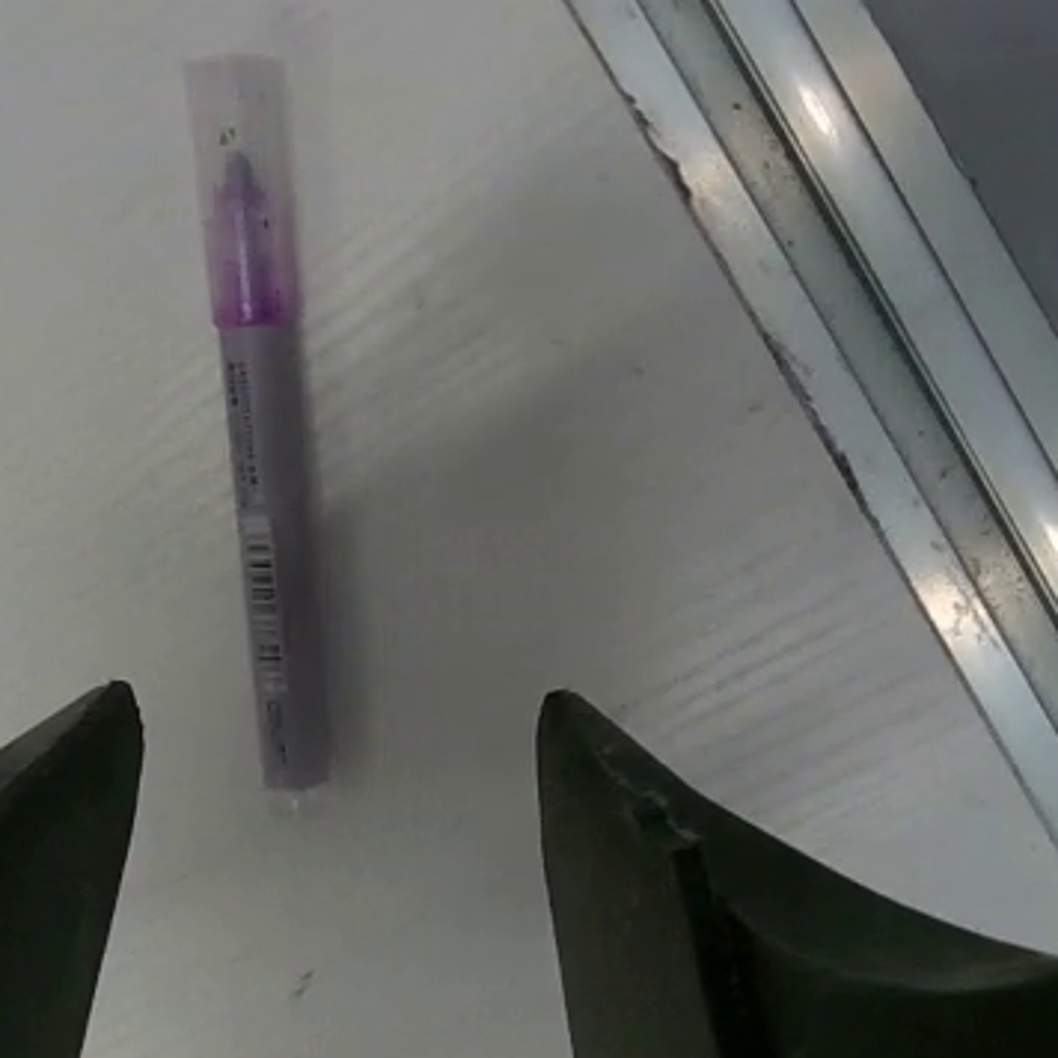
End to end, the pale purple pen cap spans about 40 mm.
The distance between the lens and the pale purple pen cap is 176 mm.
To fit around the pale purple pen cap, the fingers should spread 14 mm.
